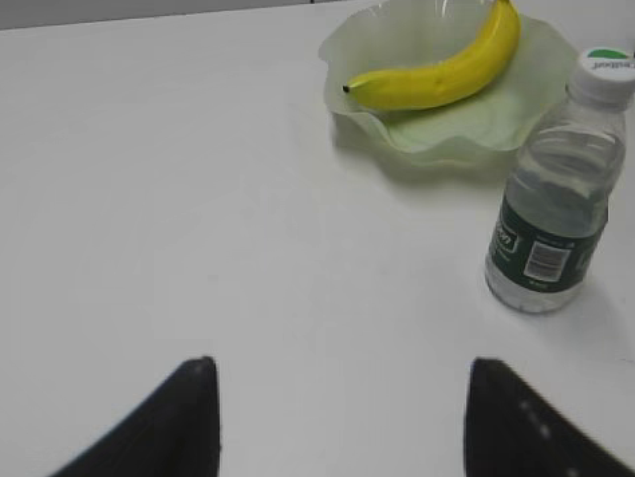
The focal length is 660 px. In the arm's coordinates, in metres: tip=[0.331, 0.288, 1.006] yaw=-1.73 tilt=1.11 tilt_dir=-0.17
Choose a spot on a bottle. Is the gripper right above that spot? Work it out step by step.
Bottle: pixel (561, 180)
Where the gripper would land: below the image
Offset right in the image ≈ 0.124 m
Offset up in the image ≈ 0.199 m
Image right, in the arm's axes = (cos(yaw), sin(yaw)) = (cos(-1.73), sin(-1.73)) = (-0.159, -0.987)
Image up, in the arm's axes = (-sin(yaw), cos(yaw)) = (0.987, -0.159)
Move = offset right × image right + offset up × image up = 0.124 × (-0.159, -0.987) + 0.199 × (0.987, -0.159) = (0.177, -0.154) m
Target = tip + move = (0.331, 0.288) + (0.177, -0.154) = (0.508, 0.134) m
Length of the move = √(0.177² + (-0.154)²) = 0.235 m
Lined up (within 0.02 m)? 0.235 ≥ 0.02, so no
